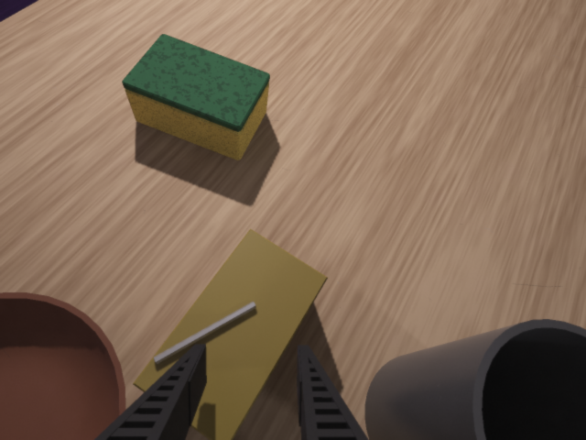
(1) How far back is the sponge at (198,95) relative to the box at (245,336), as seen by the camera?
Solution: around 2.7 inches
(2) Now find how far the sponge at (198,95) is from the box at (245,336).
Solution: around 6.4 inches
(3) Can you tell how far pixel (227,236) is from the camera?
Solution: around 9.8 inches
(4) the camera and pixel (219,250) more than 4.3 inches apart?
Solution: yes
